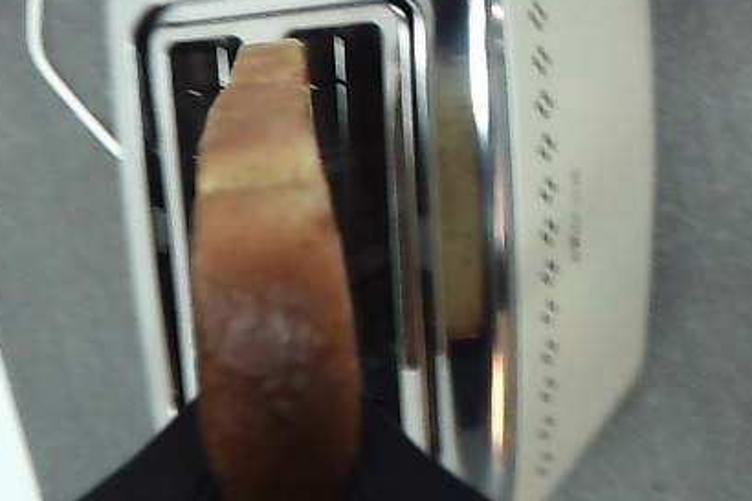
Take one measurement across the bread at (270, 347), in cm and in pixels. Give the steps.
Actual span ≈ 1.7 cm
Opposite edges: (195, 353), (356, 342)
Apparent span = √((356 - 195)² + (353 - 342)²) = 161 px
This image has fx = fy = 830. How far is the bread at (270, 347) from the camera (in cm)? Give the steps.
Distance = focal length × actual span / apparent span = 830 × 1.7 / 161 = 8.8 cm
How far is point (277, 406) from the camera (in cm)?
8.6
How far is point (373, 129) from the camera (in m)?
0.250
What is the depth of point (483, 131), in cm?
23.1
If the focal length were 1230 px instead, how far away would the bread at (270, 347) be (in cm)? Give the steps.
Distance = focal length × actual span / apparent span = 1230 × 1.7 / 161 = 13.0 cm
